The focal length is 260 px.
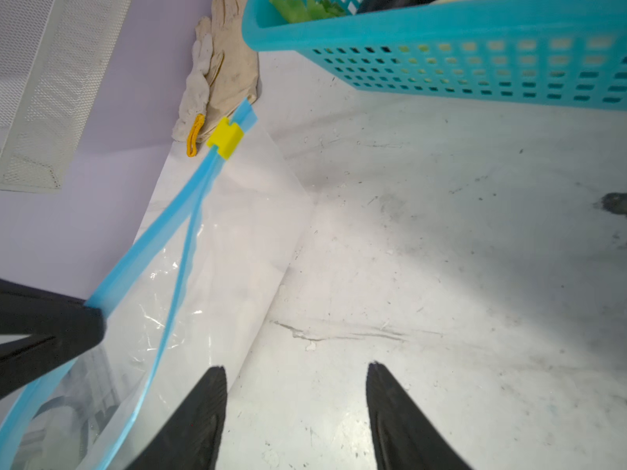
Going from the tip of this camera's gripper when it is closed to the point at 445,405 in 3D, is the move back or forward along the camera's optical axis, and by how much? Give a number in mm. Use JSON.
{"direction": "forward", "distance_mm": 72}

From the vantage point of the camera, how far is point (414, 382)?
0.178 metres

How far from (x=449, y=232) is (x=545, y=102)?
0.085 m

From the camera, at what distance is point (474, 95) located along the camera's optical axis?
7.04 inches

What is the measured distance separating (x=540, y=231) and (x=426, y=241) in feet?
0.192

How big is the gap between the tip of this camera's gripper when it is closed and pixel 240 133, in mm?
91

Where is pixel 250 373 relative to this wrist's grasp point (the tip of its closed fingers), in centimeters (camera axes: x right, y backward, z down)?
(-5.3, -15.7, 7.6)

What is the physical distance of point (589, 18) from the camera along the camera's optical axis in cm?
7.8

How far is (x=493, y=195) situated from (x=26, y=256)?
2.042 ft

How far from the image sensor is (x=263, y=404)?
238mm

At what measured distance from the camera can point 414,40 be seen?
0.108 meters

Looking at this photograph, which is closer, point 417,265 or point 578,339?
point 578,339

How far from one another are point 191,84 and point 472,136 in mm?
403

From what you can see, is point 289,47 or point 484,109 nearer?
point 289,47

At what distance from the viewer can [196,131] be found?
1.170 feet

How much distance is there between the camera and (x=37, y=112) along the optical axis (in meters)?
0.242

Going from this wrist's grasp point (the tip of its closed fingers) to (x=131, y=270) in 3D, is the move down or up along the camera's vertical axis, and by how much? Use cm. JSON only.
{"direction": "up", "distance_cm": 3.3}

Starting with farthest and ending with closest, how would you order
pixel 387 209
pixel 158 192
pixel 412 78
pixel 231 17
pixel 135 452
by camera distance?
pixel 158 192, pixel 231 17, pixel 135 452, pixel 387 209, pixel 412 78

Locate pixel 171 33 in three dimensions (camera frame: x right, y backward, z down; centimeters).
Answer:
(-24.0, -41.8, -31.9)

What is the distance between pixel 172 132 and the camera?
47.0 centimetres

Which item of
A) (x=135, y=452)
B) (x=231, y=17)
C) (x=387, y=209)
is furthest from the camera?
(x=231, y=17)

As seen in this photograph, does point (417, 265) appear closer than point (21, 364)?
No

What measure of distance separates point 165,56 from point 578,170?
541 mm

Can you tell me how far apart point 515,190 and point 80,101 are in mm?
418

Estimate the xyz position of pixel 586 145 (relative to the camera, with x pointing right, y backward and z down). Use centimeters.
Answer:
(14.7, -15.4, -4.6)

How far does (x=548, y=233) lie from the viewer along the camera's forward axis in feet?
0.513

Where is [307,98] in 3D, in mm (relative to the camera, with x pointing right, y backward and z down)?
(-8, -278, -137)
